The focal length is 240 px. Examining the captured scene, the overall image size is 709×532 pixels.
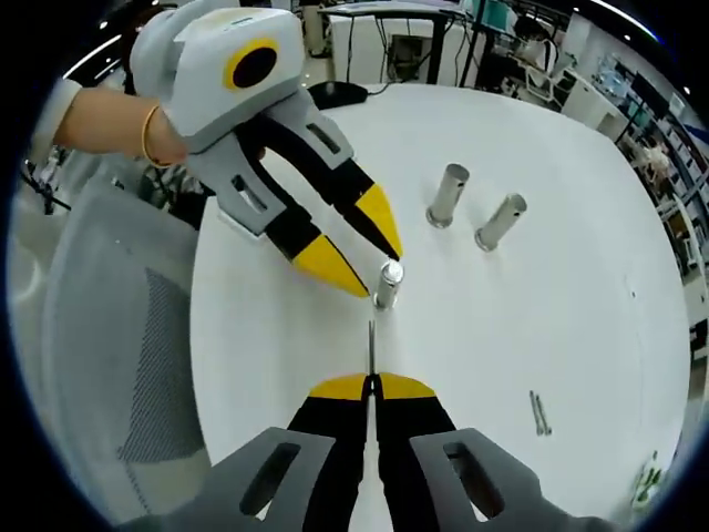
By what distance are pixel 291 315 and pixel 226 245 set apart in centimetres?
10.7

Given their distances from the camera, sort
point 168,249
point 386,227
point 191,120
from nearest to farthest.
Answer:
point 191,120, point 386,227, point 168,249

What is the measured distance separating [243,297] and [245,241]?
2.33 inches

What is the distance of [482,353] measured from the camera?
17.1 cm

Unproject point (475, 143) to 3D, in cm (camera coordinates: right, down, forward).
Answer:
(15.4, -18.0, 27.1)

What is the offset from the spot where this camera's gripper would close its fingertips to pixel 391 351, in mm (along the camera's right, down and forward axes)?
(16, 1, 48)

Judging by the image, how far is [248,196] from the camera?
0.359 feet

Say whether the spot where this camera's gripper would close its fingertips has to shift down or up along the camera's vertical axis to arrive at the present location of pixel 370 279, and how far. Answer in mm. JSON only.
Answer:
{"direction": "up", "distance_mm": 54}

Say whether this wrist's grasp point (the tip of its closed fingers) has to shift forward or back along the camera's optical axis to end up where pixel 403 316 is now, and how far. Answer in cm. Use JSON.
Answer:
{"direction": "forward", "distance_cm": 5.9}

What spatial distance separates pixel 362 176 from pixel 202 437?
0.286m

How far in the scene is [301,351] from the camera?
0.570ft

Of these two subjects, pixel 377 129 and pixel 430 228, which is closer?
pixel 430 228

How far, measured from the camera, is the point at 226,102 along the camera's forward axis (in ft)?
0.240

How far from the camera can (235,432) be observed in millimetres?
144

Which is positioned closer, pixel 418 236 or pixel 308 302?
pixel 308 302

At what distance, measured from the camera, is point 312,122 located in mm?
119

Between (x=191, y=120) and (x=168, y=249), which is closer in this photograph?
(x=191, y=120)

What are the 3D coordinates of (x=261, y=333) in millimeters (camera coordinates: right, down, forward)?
(-87, 52, 179)

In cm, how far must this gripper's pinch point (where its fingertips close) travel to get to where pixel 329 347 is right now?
6.0

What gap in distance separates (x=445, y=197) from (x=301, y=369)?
0.182 m

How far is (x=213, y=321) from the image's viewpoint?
0.181 m

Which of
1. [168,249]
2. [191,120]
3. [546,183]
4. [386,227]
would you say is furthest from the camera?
[546,183]

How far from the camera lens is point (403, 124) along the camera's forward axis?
0.282m

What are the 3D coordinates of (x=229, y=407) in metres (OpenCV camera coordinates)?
(-0.118, 0.118, 0.153)

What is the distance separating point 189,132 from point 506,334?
26.1 cm

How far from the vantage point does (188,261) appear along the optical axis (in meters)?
0.208

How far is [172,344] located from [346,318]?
0.184m
